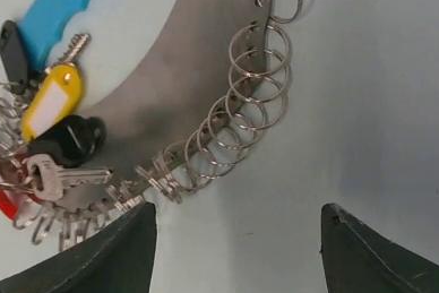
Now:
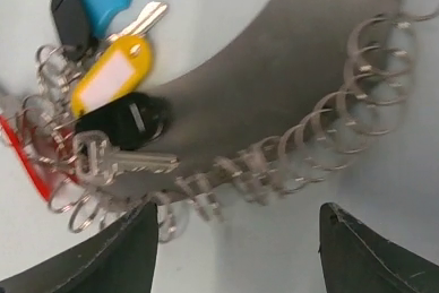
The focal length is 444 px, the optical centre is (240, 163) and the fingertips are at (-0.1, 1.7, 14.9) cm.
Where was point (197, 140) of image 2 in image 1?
[124, 152]
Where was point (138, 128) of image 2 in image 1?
[77, 146]
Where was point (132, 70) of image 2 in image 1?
[67, 96]
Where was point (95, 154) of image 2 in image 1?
[46, 174]
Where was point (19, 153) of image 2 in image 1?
out of view
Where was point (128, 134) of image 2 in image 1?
[69, 153]
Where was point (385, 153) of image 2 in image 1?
[271, 144]
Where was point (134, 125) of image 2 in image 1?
[73, 144]
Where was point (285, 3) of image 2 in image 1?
[180, 21]
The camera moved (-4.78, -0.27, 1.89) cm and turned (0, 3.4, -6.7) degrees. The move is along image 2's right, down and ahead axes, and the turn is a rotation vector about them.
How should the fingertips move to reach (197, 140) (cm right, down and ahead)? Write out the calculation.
In image 1: (124, 152)
Lens distortion: small
With the camera's turn undone = (124, 152) rotated by (0, -3.4, 6.7) degrees = (98, 137)
Disparity in x = 98 - 197 = -99 px
Pixels from centre = 98 - 240 = -142 px
Depth = (focal length * move right - pixels from centre * move ahead) / disparity = (444 * (-4.78) - (-142) * 1.89) / (-99) = (-2122.32 - (-268.38)) / (-99) = -1853.94 / (-99) = 18.7 cm
Right of the camera = (x - centre x) * depth / focal length = (197 - 240) * 18.7 / 444 = -1.8 cm
Down from the camera = (y - centre y) * depth / focal length = (140 - 163) * 18.7 / 444 = -1.0 cm
From the fingertips = (right, down, depth) - fingertips = (-1.8, -1.0, 18.7) - (-0.1, 1.7, 14.9) = (-1.7, -2.7, 3.8) cm
Between the fingers? no
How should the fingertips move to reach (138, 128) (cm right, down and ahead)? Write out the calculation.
In image 1: (77, 146)
Lens distortion: small
With the camera's turn undone = (77, 146) rotated by (0, -3.4, 6.7) degrees = (50, 125)
Disparity in x = 50 - 138 = -88 px
Pixels from centre = 50 - 240 = -190 px
Depth = (focal length * move right - pixels from centre * move ahead) / disparity = (444 * (-4.78) - (-190) * 1.89) / (-88) = (-2122.32 - (-359.1)) / (-88) = -1763.22 / (-88) = 20.0 cm
Right of the camera = (x - centre x) * depth / focal length = (138 - 240) * 20.0 / 444 = -4.6 cm
Down from the camera = (y - centre y) * depth / focal length = (128 - 163) * 20.0 / 444 = -1.6 cm
From the fingertips = (right, down, depth) - fingertips = (-4.6, -1.6, 20.0) - (-0.1, 1.7, 14.9) = (-4.5, -3.3, 5.1) cm
Between the fingers? no
